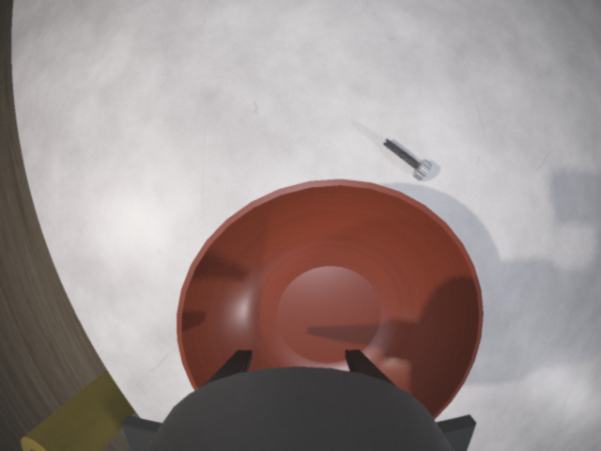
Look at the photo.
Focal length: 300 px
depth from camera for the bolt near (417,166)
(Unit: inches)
roughly 7.1 inches

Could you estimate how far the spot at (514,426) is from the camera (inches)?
roughly 7.7 inches

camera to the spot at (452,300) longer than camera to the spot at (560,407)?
no

